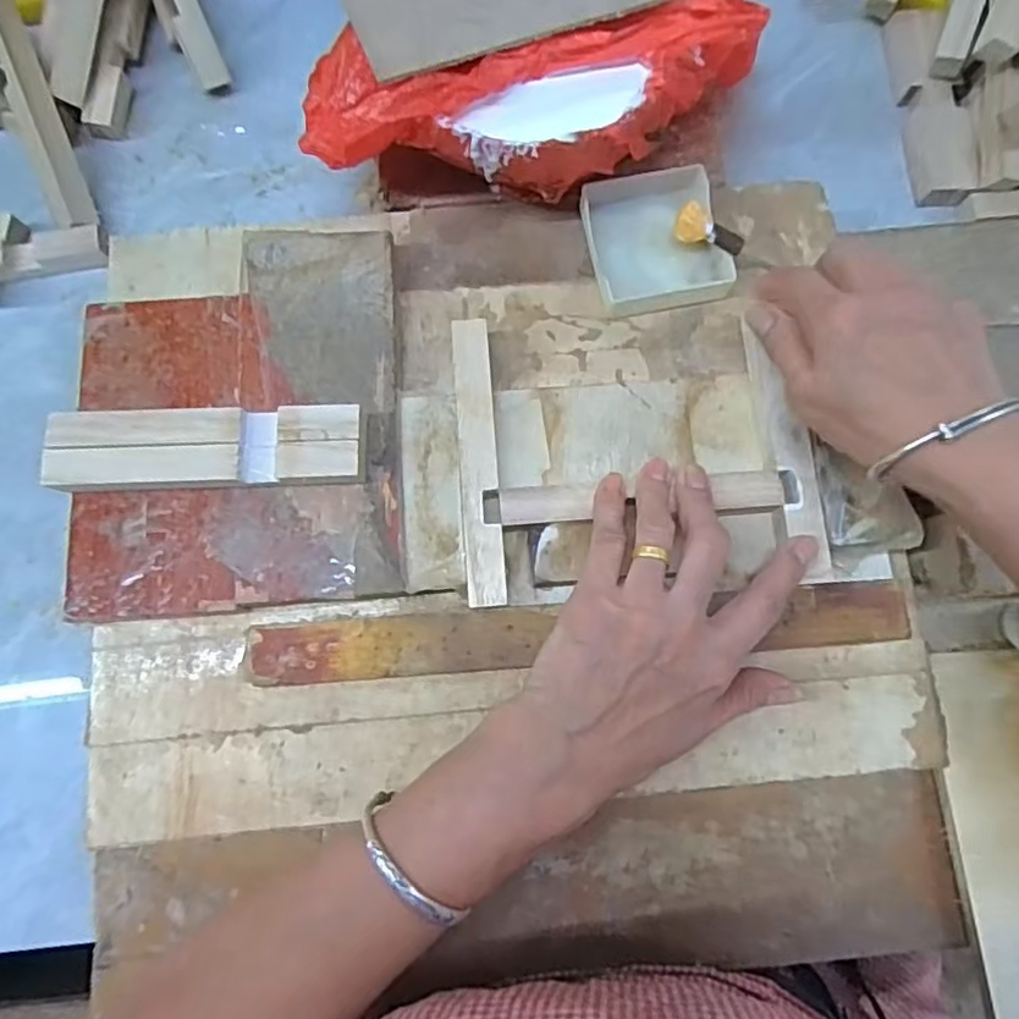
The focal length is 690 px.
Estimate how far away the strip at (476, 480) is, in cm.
34.5
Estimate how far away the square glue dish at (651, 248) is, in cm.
38.6
